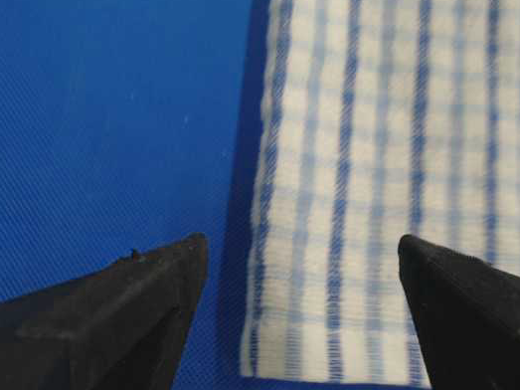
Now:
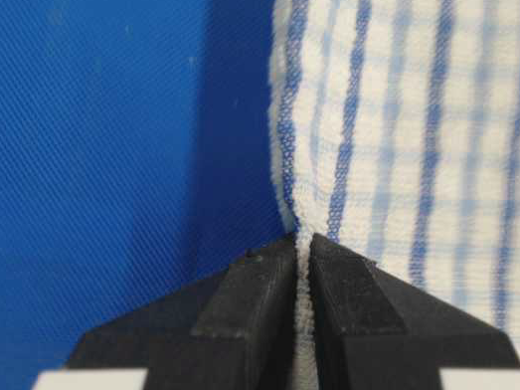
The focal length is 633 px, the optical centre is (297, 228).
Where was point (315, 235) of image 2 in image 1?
moved
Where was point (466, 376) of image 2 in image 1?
moved
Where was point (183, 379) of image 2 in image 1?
on the gripper
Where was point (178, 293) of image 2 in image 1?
on the gripper
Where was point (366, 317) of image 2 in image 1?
on the gripper
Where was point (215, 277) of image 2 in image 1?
on the gripper
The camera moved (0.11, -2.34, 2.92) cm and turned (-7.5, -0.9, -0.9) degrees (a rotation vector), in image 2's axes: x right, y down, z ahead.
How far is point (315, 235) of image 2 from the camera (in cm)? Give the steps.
In image 1: it moved, so can't triangulate
Depth ≈ 15.6 cm
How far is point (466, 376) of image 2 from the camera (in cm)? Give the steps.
In image 1: it moved, so can't triangulate
Depth ≈ 7.9 cm
